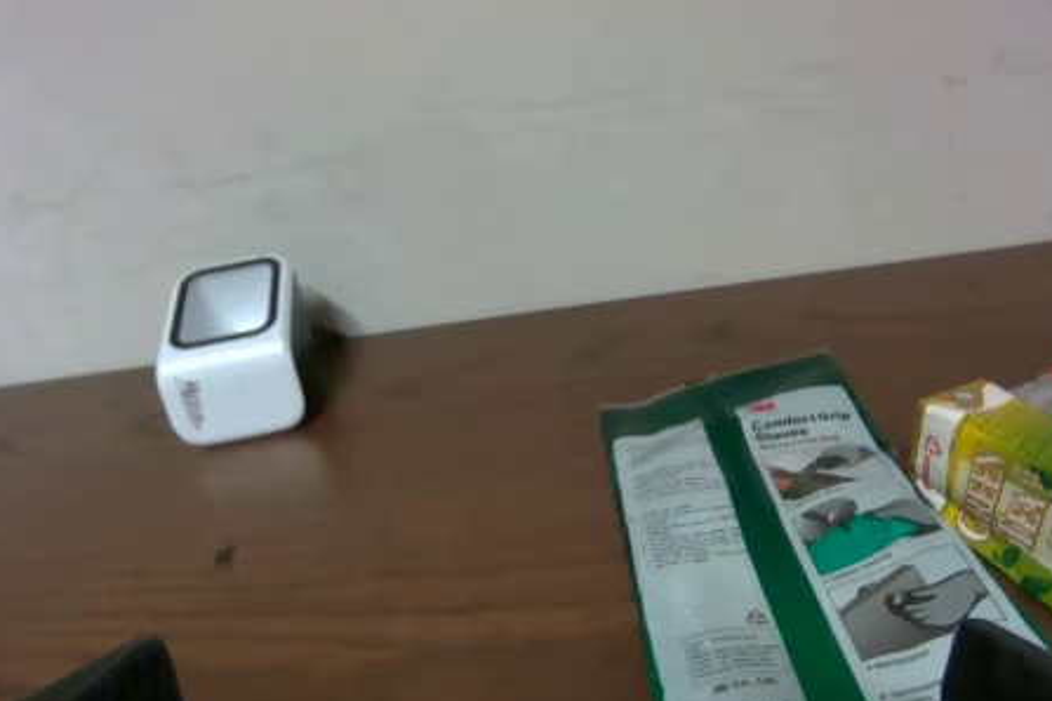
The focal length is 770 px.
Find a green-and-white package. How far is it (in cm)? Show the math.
Location: (806, 577)
Endpoints: (647, 645), (994, 581)
Apparent size = sqrt((994 - 647)^2 + (645 - 581)^2) = 353 px
Real size ≈ 12.9 cm
Distance from the camera = focal length * real size / apparent size = 770 * 12.9 / 353 = 28.1 cm
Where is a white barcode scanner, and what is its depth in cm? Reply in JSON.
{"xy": [236, 318], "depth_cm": 50.6}
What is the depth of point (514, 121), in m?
0.546
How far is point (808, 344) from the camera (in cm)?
50.7
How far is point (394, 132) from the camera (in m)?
0.549
